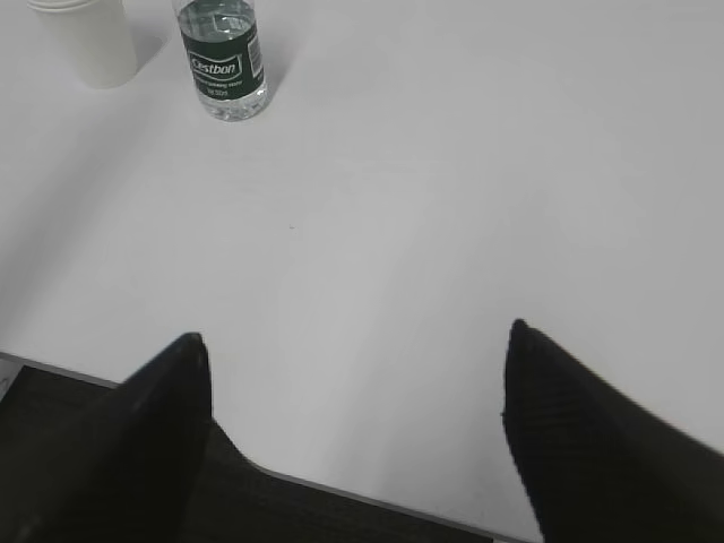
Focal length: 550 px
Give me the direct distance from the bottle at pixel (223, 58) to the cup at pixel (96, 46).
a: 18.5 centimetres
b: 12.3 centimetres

b

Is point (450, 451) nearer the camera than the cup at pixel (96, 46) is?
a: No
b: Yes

b

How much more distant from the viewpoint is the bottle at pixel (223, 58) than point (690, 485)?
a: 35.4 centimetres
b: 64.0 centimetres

a

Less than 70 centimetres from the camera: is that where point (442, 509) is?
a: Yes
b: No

a

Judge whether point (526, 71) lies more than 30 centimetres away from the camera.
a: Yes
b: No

a

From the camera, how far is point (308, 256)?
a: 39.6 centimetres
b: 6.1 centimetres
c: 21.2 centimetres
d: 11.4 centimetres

a

